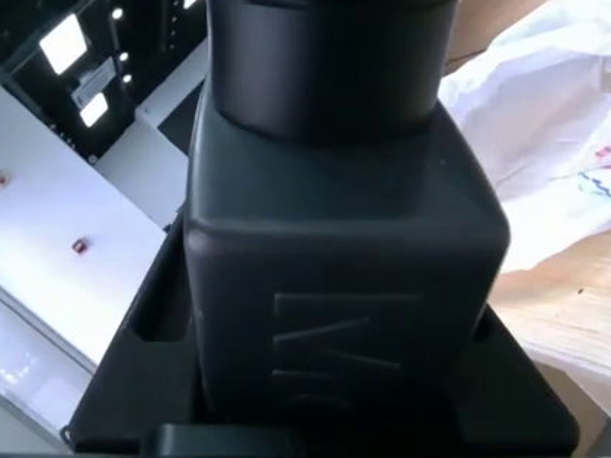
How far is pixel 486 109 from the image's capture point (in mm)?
582

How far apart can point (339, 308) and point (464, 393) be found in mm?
29

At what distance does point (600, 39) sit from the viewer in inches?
20.03

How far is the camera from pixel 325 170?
6.0 centimetres

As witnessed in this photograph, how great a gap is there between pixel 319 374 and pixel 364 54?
43 millimetres

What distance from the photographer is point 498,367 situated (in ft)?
0.265

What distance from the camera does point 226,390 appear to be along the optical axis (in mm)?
69

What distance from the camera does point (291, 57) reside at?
0.189 ft

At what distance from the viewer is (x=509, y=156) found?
586 millimetres

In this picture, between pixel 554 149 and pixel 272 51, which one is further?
pixel 554 149

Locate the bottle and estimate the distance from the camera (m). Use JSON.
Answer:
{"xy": [336, 260], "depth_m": 0.056}

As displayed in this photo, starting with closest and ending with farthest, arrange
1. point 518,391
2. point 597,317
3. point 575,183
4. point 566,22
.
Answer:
point 518,391, point 597,317, point 575,183, point 566,22

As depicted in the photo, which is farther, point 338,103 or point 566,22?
point 566,22

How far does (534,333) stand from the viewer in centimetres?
37.8

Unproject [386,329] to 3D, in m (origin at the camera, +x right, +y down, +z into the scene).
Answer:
(0.010, 0.013, 0.063)

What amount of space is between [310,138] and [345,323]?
0.024 metres

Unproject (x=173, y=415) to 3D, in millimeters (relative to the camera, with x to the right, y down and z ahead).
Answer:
(-19, 27, 67)

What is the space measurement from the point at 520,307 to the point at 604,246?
7.7 centimetres
